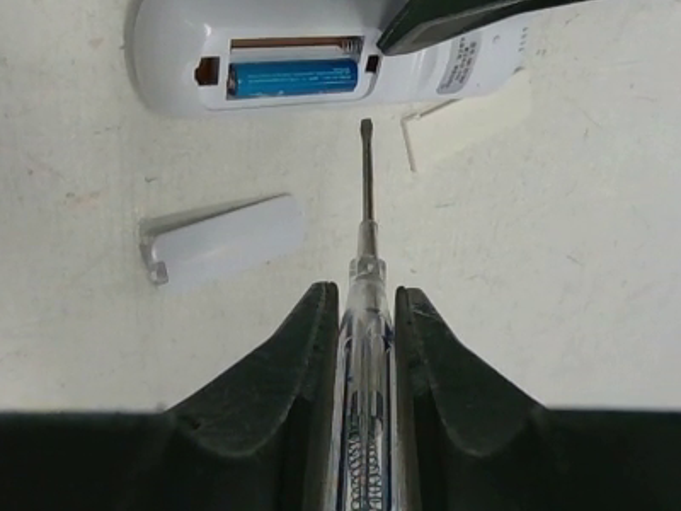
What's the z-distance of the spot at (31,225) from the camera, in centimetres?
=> It's about 22.9 centimetres away.
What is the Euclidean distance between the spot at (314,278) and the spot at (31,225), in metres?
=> It comes to 0.116 metres.
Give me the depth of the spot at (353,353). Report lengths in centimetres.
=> Maybe 12.7 centimetres.
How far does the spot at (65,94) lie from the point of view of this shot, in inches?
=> It's roughly 8.3 inches from the lens.
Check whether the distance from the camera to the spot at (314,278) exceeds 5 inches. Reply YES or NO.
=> YES
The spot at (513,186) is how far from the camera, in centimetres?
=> 32.0 centimetres or so.
